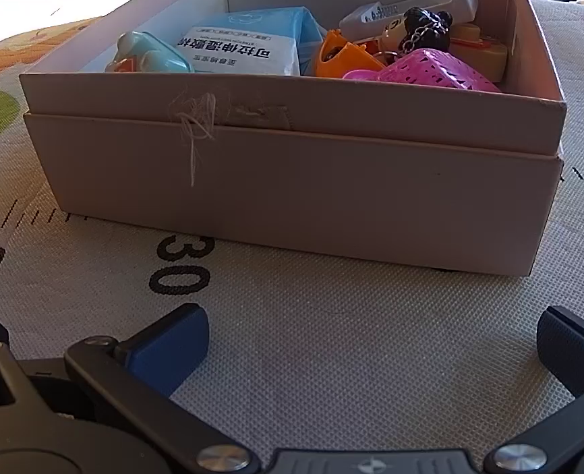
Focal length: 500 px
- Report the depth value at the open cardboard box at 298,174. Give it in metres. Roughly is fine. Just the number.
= 0.16
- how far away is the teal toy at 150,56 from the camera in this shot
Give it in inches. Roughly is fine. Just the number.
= 7
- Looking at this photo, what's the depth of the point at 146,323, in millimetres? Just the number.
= 168
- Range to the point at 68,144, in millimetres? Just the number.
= 183
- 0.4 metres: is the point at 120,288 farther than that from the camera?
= no
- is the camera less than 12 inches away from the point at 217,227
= yes
